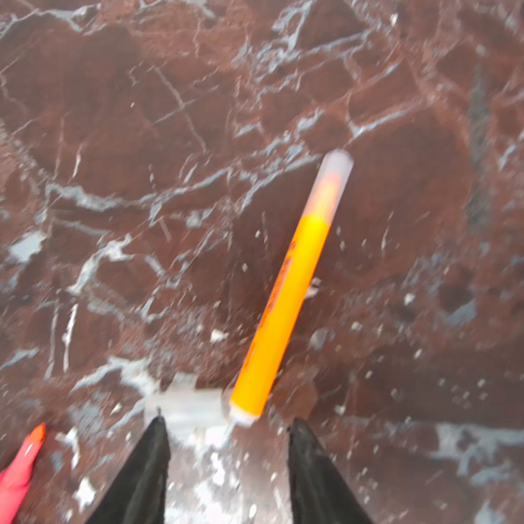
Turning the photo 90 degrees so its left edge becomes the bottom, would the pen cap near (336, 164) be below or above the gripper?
above

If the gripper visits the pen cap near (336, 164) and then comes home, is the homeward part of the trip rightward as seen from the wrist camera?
no

